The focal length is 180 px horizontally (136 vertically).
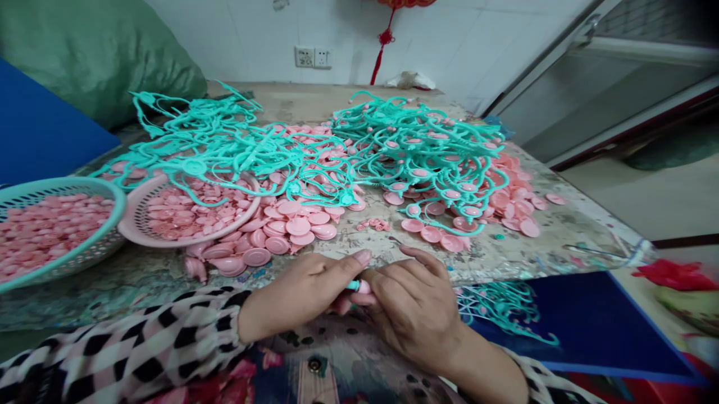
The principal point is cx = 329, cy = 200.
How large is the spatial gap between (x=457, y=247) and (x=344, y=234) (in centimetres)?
23.0

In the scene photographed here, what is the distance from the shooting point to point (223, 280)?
309mm

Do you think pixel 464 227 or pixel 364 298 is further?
pixel 464 227

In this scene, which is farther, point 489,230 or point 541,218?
point 541,218

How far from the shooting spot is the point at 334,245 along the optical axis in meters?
0.356

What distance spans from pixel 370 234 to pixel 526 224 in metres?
0.372

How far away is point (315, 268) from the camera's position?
0.155m

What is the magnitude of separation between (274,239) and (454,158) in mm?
405

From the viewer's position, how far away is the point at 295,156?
0.399 meters

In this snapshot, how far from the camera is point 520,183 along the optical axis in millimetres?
457

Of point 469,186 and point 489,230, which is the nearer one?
point 469,186

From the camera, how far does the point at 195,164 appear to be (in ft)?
0.925

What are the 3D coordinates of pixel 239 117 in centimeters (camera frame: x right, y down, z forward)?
(-34.0, -41.8, 66.8)

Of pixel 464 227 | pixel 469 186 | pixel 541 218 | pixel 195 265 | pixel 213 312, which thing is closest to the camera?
pixel 213 312

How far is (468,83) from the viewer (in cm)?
112.8

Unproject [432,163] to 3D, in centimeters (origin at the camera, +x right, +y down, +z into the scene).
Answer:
(22.7, -10.9, 38.9)

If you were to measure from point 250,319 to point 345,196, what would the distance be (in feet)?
1.017

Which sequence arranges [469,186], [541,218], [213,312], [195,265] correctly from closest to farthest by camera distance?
[213,312] → [195,265] → [469,186] → [541,218]

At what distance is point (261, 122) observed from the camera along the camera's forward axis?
63.7 centimetres

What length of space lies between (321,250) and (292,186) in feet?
0.630

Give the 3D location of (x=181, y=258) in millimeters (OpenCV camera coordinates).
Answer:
(-278, 144, 331)

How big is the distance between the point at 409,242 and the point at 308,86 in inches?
42.94

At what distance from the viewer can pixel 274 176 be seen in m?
0.415
